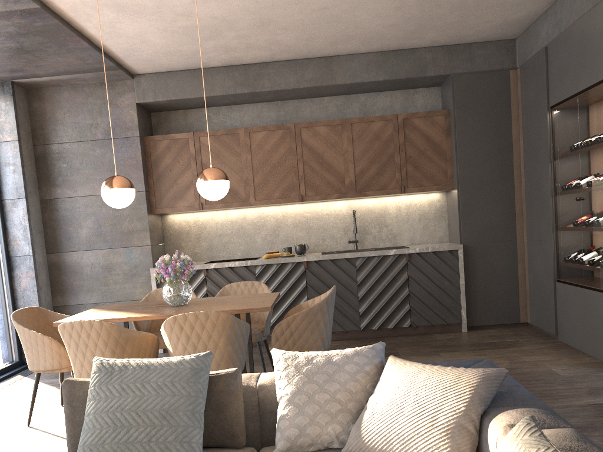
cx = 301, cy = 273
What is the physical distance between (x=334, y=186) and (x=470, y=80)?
179 cm

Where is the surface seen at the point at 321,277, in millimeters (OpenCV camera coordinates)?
(215, 42, 5668)

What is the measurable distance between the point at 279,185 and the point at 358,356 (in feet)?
12.6

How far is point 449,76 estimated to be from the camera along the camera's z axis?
219 inches

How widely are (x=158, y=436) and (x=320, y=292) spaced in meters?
3.79

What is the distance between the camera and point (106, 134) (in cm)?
569

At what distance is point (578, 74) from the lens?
425 cm

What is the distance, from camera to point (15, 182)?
544 centimetres

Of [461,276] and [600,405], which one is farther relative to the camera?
[461,276]

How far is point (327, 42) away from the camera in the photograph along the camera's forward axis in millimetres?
5097

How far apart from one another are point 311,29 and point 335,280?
8.16ft

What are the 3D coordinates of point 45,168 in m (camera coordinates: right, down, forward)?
(-2.83, -1.16, 5.75)

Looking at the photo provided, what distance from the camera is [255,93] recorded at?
5.64 m

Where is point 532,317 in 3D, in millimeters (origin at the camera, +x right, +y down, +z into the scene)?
(2458, 467, 5530)

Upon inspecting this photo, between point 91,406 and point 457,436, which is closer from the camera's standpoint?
point 457,436

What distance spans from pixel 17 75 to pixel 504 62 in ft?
16.4

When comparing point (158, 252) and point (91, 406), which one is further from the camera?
point (158, 252)

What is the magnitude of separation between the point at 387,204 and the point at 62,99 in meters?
3.80

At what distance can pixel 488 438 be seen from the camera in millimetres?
1711

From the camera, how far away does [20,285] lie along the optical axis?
18.2 feet

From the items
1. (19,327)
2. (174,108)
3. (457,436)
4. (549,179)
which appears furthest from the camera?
(174,108)

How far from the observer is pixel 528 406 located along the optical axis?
1779mm

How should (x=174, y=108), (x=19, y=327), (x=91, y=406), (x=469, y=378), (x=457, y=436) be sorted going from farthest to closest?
(x=174, y=108)
(x=19, y=327)
(x=91, y=406)
(x=469, y=378)
(x=457, y=436)
